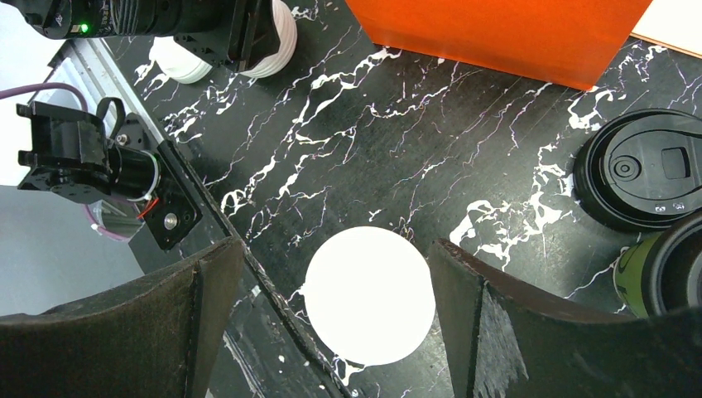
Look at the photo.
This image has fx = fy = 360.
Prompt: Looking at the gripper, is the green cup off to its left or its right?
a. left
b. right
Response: b.

